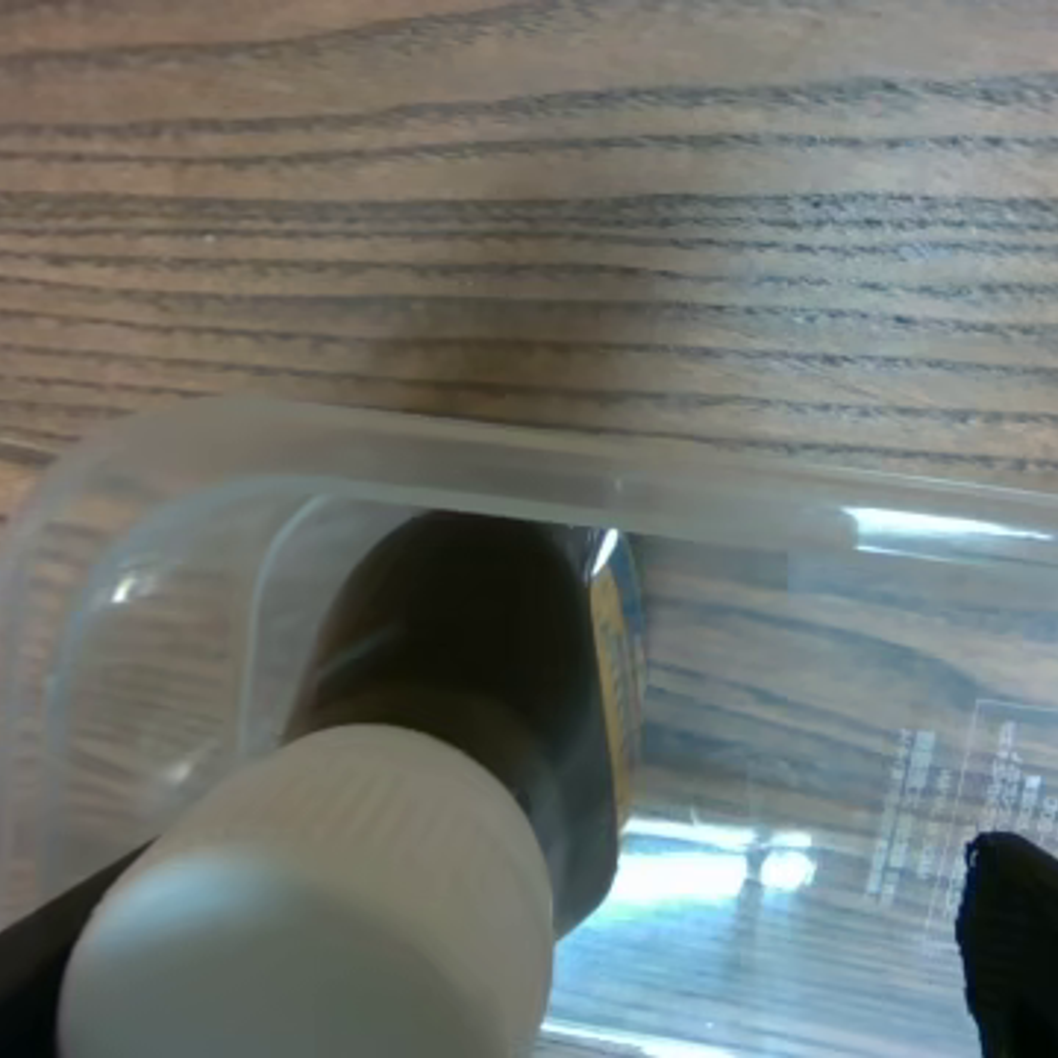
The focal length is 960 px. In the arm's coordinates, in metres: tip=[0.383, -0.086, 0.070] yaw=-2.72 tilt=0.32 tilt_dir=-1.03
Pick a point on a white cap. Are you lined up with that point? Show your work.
White cap: at (321, 924)
Going straight down, the gripper lands at: (615, 664)
Error right in the picture ≈ -0.015 m
Error up in the picture ≈ 0.015 m, after correcting for the viewing angle (in raw pixels, the point is below the landing spot)
Picture right, in the arm's axes = (cos(yaw), sin(yaw)) = (cos(-2.72), sin(-2.72)) = (-0.912, -0.409)
Picture up, in the arm's axes = (-sin(yaw), cos(yaw)) = (0.409, -0.912)
Move = error right × picture right + error up × picture up = -0.015 × (-0.912, -0.409) + 0.015 × (0.409, -0.912) = (0.020, -0.008) m
Target = tip + move = (0.383, -0.086) + (0.020, -0.008) = (0.403, -0.094) m
Length of the move = √(0.020² + (-0.008)²) = 0.022 m
Lined up (within 0.02 m)? 0.022 ≥ 0.02, so no
